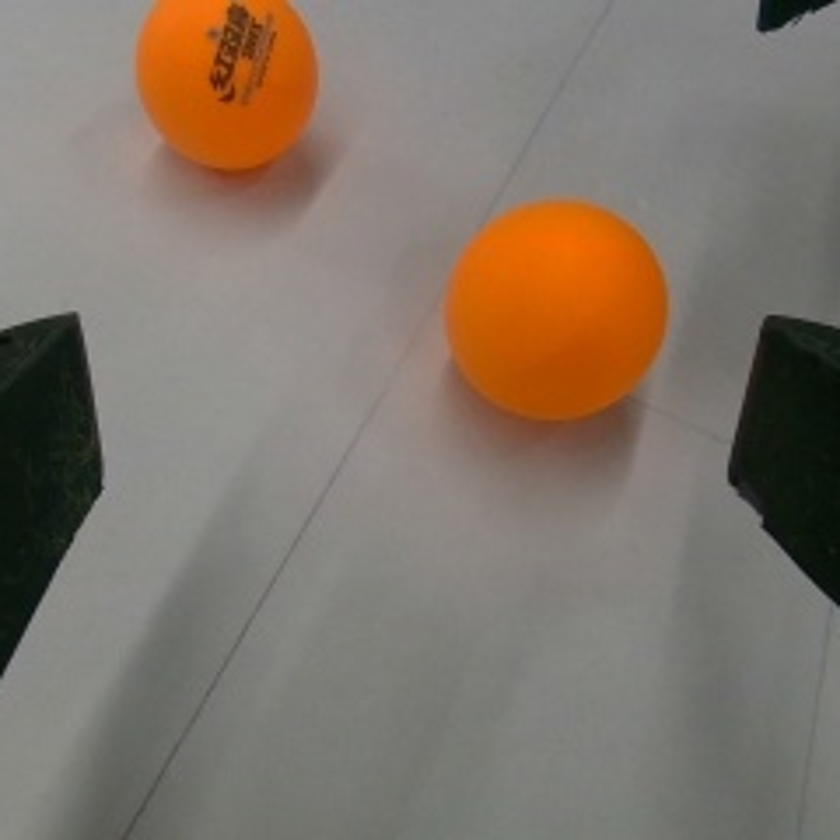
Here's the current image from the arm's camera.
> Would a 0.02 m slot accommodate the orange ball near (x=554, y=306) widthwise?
no
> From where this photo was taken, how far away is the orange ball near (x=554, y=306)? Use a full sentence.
In this image, the depth of the orange ball near (x=554, y=306) is roughly 0.125 m.
